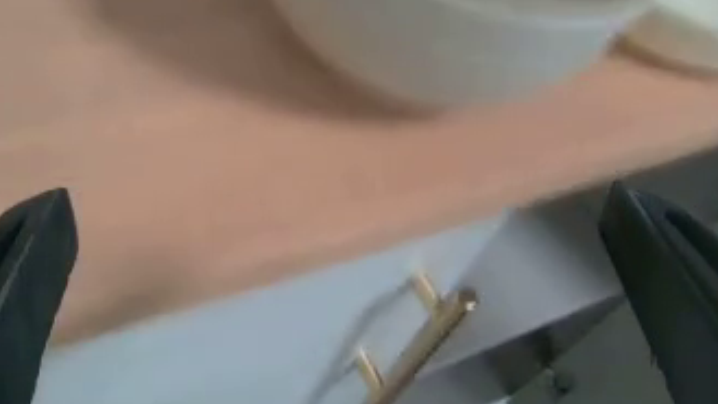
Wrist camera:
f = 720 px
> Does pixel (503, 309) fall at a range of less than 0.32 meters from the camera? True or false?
false
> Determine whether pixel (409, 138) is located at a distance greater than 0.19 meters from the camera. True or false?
true
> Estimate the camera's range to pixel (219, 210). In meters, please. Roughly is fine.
Estimated at 0.19 meters.
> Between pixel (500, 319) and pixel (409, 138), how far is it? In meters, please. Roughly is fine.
About 0.47 meters apart.
